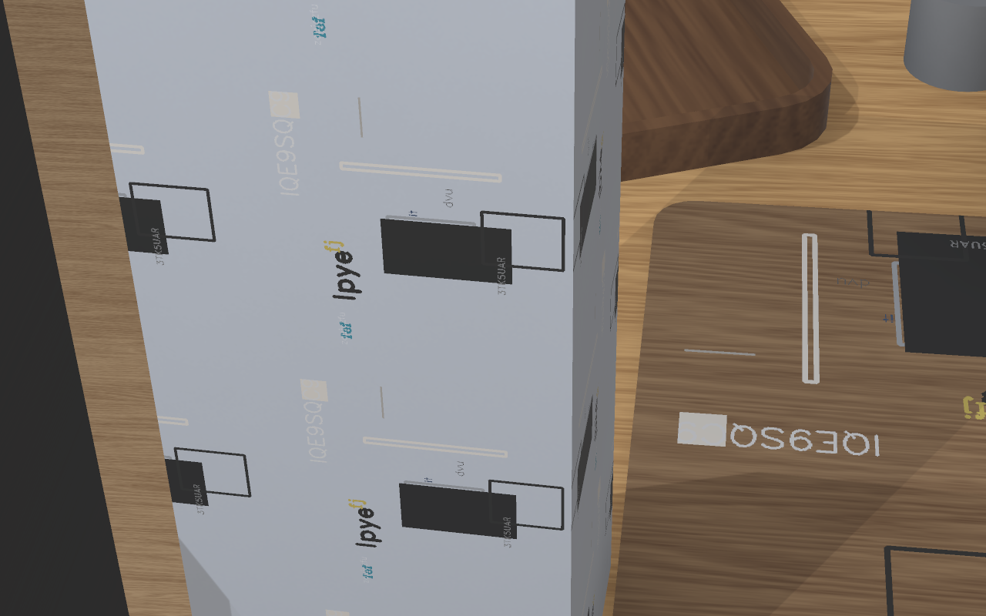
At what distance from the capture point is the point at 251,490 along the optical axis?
1.131 feet

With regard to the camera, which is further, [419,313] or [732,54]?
[732,54]

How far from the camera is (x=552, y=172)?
0.951ft

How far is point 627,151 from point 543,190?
278 millimetres

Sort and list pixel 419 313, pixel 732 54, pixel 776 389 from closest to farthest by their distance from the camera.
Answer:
1. pixel 419 313
2. pixel 776 389
3. pixel 732 54

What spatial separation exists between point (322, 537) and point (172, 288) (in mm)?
61

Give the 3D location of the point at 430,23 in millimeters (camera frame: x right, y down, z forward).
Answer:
(-9, -42, 277)

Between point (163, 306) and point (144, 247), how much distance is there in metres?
0.012

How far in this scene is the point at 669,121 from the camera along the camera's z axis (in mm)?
567

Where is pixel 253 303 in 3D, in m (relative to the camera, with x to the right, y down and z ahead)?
(-0.041, -0.001, 0.317)

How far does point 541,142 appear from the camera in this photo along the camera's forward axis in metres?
0.287

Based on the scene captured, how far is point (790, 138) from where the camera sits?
58.1 cm

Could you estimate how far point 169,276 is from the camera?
31.6 centimetres

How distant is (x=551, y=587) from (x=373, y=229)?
84mm

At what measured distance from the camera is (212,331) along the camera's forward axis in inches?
12.69

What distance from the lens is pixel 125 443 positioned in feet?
5.859

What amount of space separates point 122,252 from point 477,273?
177.5cm

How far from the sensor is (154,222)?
12.19 inches

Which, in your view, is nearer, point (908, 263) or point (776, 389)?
point (776, 389)

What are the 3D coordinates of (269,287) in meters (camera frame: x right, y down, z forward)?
(-0.038, -0.003, 0.314)

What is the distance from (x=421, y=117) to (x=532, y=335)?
45 millimetres

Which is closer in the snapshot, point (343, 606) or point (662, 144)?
point (343, 606)

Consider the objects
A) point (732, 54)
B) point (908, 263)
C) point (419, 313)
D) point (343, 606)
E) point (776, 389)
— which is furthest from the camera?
point (732, 54)
